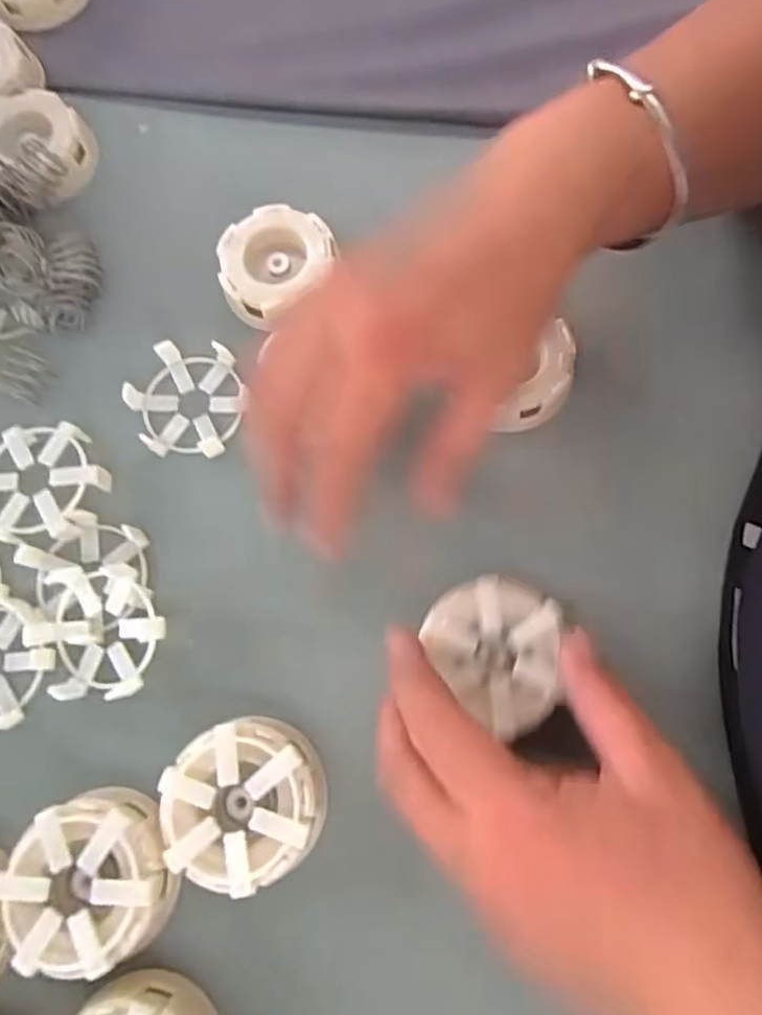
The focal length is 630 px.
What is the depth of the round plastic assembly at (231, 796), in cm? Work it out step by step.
Edges: (244, 716), (243, 898)
Real size ≈ 7.3 cm
Apparent size = √((244 - 243)² + (898 - 716)²) = 182 px
Distance from the camera = focal length · real size / apparent size = 630 · 7.3 / 182 = 25.3 cm
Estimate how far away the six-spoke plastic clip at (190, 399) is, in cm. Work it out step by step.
Edges: (121, 398), (244, 398)
Real size ≈ 6.0 cm
Apparent size = 244 - 121 = 123 px
Distance from the camera = focal length · real size / apparent size = 630 · 6.0 / 123 = 30.7 cm
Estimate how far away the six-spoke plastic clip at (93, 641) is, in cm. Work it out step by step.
Edges: (110, 563), (110, 701)
Real size ≈ 6.0 cm
Apparent size = 701 - 563 = 138 px
Distance from the camera = focal length · real size / apparent size = 630 · 6.0 / 138 = 27.4 cm
